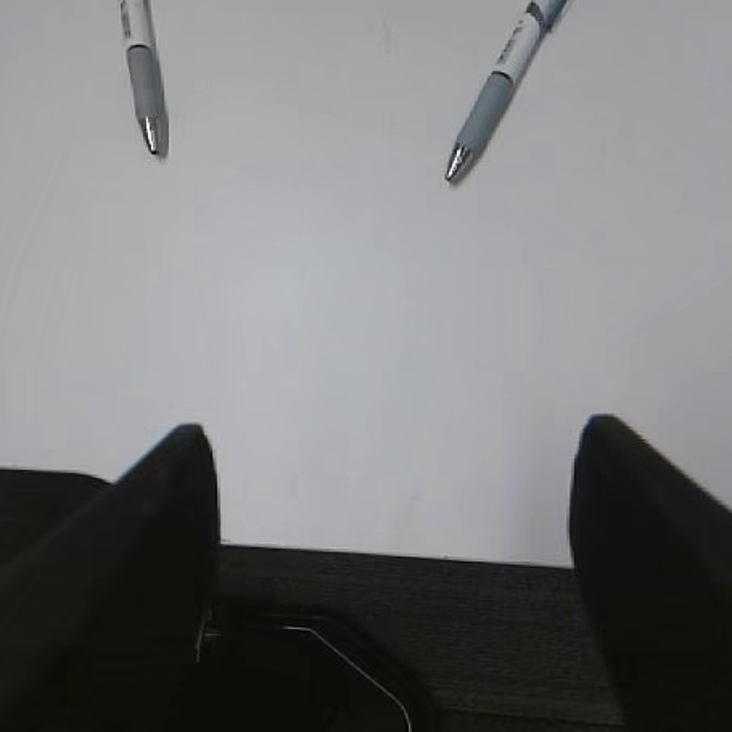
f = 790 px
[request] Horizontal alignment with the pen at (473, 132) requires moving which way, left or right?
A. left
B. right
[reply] B
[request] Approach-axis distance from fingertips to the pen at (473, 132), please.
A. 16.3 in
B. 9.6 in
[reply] B
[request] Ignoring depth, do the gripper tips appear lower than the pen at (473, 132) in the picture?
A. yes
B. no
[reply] A
